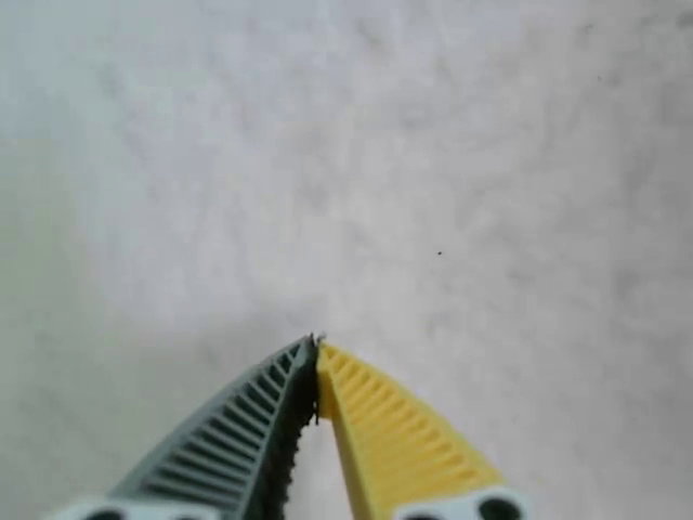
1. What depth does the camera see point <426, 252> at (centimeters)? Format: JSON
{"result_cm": 14.7}
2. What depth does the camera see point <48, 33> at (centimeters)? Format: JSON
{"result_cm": 16.6}
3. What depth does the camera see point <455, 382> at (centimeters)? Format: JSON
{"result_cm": 14.0}
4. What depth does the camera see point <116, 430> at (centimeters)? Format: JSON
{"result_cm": 13.9}
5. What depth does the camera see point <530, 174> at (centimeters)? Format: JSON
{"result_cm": 15.2}
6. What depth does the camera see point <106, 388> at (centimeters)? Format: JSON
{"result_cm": 14.2}
